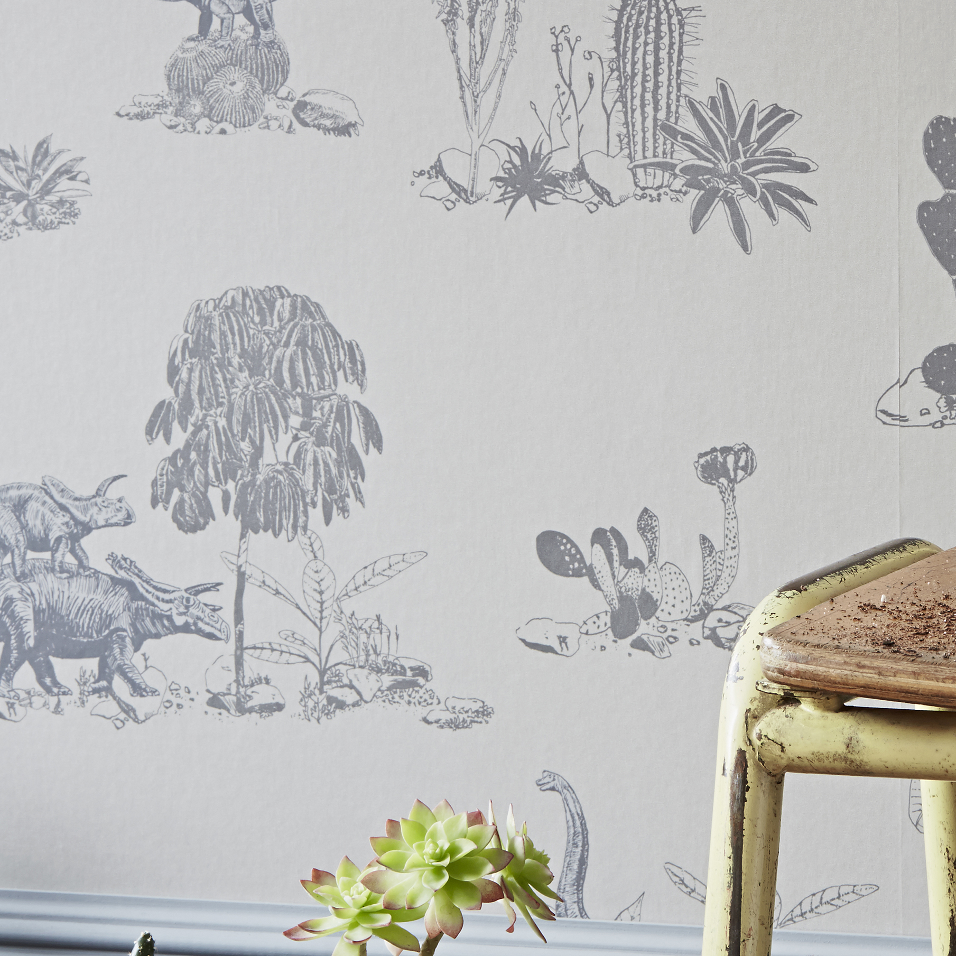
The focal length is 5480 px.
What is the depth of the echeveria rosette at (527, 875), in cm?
246.4
